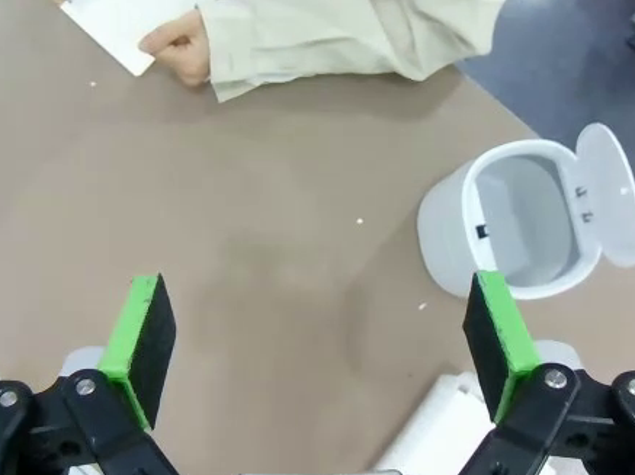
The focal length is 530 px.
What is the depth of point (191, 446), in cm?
45.0
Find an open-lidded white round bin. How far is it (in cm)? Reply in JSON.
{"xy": [531, 212], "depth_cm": 51.2}
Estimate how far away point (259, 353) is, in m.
0.485
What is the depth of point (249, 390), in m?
0.475
